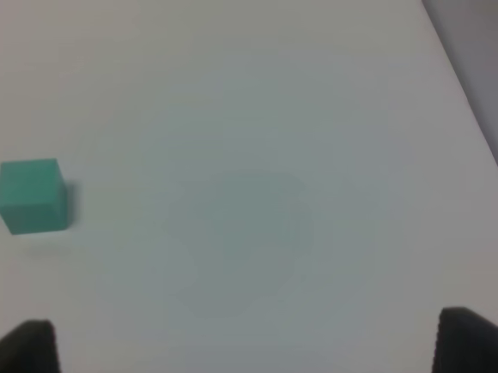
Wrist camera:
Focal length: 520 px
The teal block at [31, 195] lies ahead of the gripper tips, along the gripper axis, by 26.1 cm.
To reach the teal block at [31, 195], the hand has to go left.
